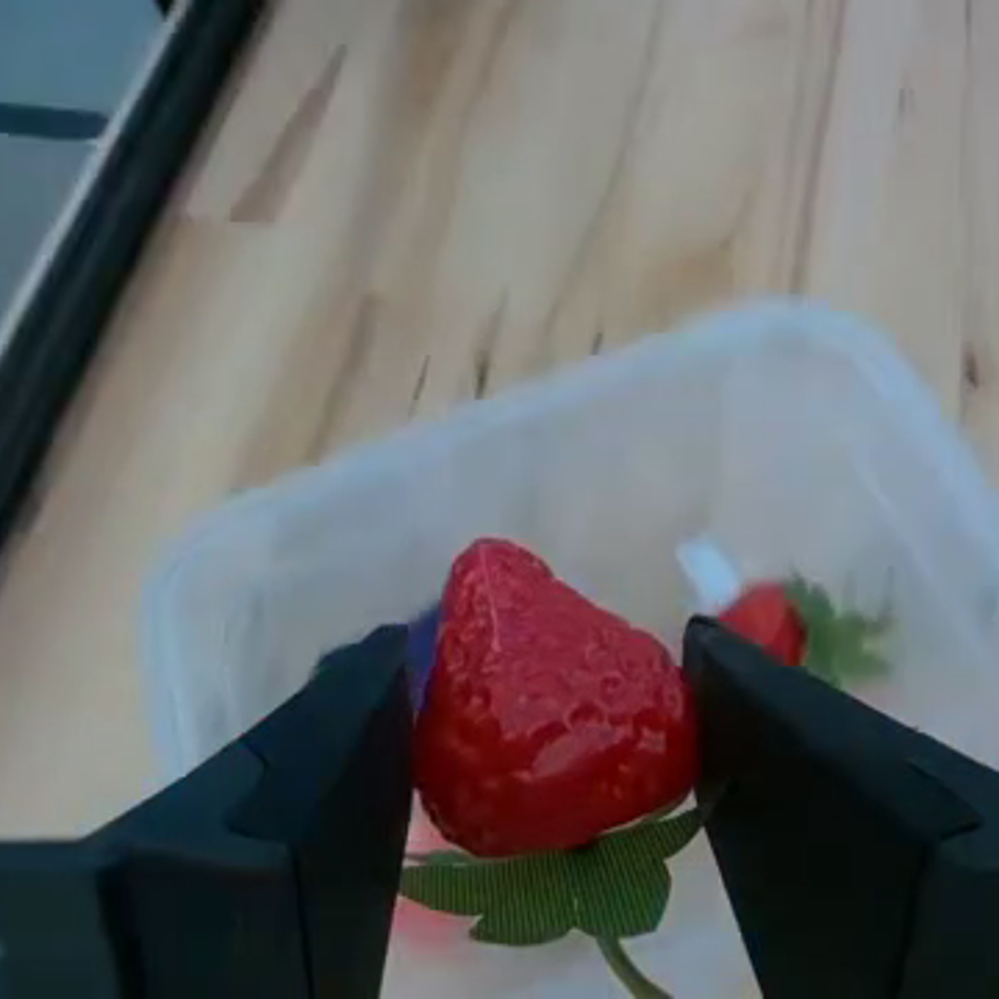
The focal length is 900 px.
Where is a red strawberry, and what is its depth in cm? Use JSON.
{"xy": [559, 720], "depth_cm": 9.3}
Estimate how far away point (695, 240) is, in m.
0.322
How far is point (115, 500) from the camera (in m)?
0.310
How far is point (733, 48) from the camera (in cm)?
35.7
